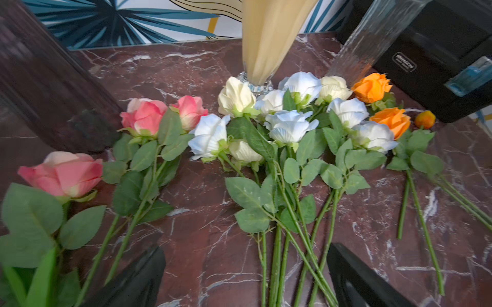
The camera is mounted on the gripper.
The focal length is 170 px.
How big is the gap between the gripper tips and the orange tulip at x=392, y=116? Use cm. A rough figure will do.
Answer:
42 centimetres in a straight line.
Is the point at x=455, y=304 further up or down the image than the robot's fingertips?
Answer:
In the image, the point at x=455, y=304 appears further down.
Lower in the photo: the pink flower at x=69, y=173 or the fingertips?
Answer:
In the photo, the fingertips appear lower than the pink flower at x=69, y=173.
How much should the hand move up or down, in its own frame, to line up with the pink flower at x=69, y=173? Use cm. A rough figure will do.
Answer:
The gripper should go 3 centimetres down.
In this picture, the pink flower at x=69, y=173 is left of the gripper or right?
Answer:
Looks like left.
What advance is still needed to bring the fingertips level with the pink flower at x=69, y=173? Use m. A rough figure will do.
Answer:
Around 0.12 metres forward.
